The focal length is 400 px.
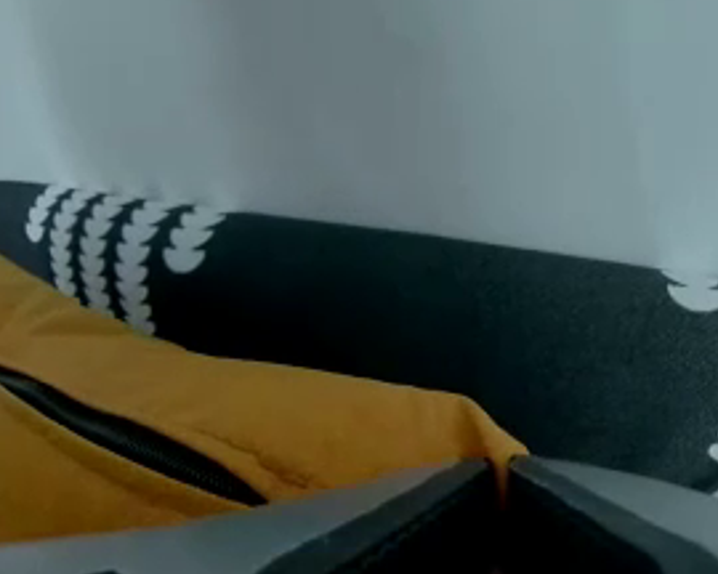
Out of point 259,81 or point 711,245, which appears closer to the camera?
point 711,245

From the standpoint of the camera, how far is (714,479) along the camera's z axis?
0.203 metres

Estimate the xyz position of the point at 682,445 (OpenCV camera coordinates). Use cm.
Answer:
(21.2, 11.7, 20.8)

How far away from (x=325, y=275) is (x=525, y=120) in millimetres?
166

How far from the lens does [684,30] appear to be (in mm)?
124

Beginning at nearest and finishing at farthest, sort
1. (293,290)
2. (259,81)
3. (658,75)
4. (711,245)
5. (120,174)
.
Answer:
(658,75)
(711,245)
(259,81)
(293,290)
(120,174)

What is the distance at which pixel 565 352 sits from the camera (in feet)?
0.746

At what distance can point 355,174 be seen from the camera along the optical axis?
0.267 metres

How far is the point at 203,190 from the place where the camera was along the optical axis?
342mm

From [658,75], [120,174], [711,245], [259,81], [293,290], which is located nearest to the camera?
[658,75]

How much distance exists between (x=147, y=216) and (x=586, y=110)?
362 mm

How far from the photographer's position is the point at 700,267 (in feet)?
0.640

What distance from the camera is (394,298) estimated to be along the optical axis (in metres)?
0.268

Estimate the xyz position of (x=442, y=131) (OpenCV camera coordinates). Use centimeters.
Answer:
(4.5, -9.1, 22.1)

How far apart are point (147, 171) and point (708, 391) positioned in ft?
1.568

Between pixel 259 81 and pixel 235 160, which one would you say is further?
pixel 235 160

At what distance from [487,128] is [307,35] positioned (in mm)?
120

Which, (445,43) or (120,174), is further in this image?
(120,174)

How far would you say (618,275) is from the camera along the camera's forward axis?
0.212 m

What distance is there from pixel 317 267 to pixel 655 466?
0.280 meters

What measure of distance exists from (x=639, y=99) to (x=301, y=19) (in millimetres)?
194

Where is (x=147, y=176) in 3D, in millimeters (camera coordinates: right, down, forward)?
(-196, -95, 365)

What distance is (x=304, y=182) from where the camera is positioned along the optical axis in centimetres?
29.0
